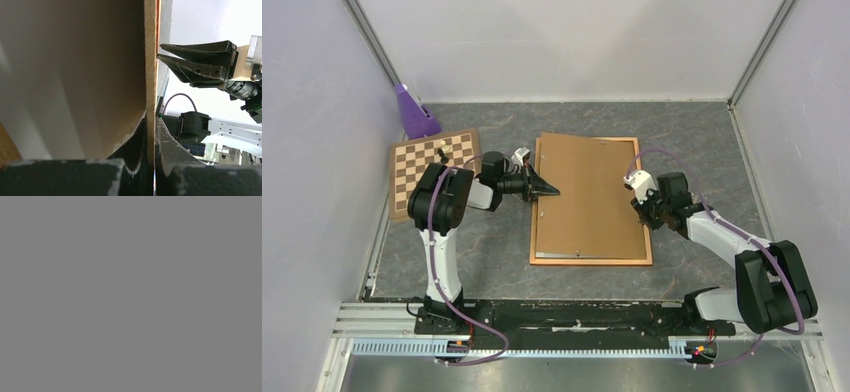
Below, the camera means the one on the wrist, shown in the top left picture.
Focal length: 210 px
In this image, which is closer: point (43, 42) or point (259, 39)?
point (43, 42)
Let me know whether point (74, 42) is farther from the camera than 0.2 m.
no
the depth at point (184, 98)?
0.911 m
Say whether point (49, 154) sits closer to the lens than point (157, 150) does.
no
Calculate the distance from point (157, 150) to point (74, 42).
0.099 m
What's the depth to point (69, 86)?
0.153 m
